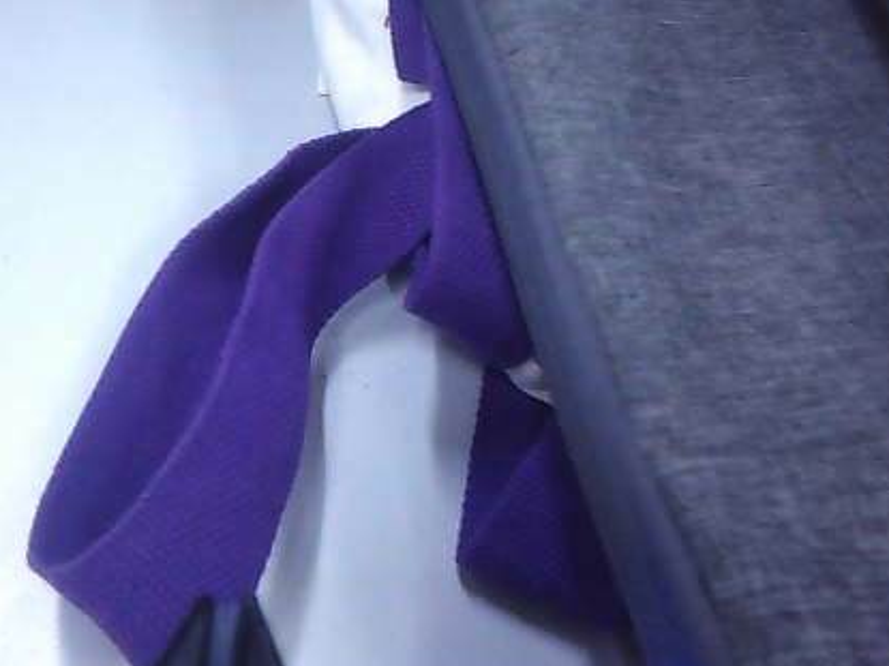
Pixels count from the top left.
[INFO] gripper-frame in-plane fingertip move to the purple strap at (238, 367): 11 mm left and 56 mm down
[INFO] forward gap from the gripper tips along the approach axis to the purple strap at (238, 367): 106 mm
